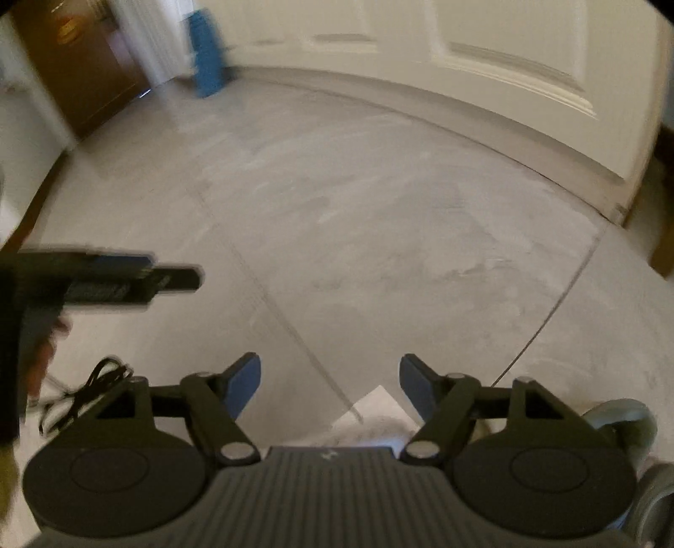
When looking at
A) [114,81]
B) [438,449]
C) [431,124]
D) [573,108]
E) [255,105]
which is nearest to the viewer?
[438,449]

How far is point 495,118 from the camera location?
1.274ft

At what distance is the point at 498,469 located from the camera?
47 millimetres

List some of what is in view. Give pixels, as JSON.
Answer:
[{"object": "black cable", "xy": [84, 388]}]

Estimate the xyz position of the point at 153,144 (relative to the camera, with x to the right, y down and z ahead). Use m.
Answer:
(-0.658, -0.504, 0.924)

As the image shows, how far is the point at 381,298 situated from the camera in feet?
1.118

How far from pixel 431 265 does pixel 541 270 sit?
134 millimetres

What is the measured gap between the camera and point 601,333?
0.244 metres

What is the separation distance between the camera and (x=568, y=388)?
0.751ft

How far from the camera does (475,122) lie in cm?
42.9

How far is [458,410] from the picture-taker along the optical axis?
0.072 metres

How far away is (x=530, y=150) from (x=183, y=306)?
56.0cm

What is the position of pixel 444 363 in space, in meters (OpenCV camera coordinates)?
(0.104, 0.076, 0.282)

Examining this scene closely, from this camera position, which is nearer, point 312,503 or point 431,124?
point 312,503

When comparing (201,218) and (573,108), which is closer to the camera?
(573,108)

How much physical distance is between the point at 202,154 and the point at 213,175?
0.506 feet

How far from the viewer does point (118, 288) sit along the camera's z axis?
12.0 cm

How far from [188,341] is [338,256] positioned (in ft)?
0.736
